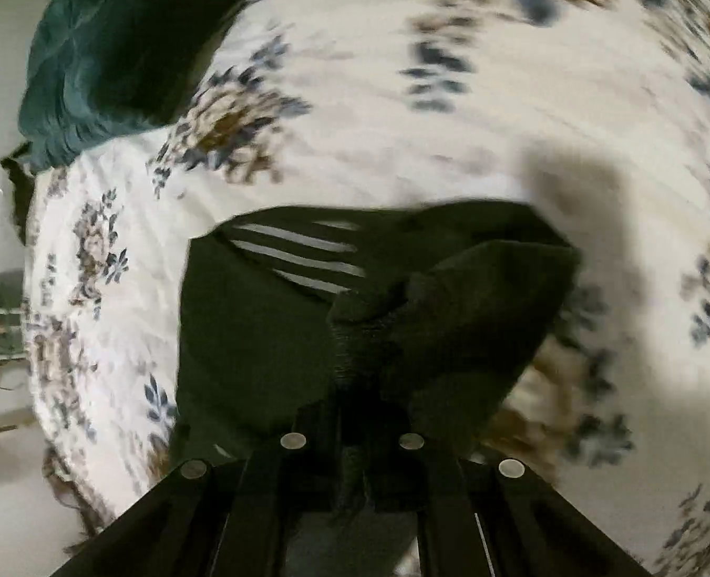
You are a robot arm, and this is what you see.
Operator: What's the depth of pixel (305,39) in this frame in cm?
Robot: 26.4cm.
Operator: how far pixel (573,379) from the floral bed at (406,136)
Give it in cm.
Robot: 23.8cm.
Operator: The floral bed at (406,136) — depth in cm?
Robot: 24.2cm.
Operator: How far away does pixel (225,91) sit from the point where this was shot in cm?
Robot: 30.0cm.
